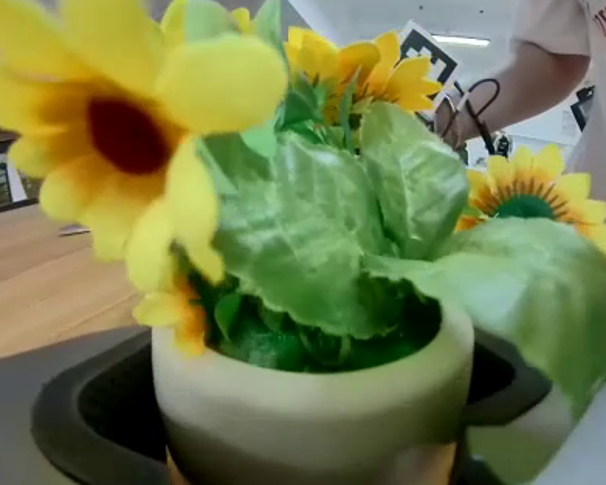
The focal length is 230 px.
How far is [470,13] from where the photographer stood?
2211 millimetres

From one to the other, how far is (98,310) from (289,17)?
2.515 meters

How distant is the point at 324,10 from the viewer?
6.650 ft

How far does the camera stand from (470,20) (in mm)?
2348

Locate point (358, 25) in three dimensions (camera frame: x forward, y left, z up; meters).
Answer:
(3.090, -1.012, 3.887)

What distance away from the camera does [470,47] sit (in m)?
2.867

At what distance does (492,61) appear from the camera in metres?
3.003

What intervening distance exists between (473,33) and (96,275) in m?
5.426

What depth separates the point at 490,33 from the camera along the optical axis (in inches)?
95.67

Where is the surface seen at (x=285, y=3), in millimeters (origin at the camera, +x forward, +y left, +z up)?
(1350, 156, 1963)

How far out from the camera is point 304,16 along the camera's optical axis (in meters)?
1.578

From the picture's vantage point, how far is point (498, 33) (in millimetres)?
2374

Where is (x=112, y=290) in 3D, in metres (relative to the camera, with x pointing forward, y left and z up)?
(0.196, 0.187, -0.053)

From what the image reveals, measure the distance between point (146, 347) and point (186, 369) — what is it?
0.028 meters

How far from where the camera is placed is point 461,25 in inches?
98.44
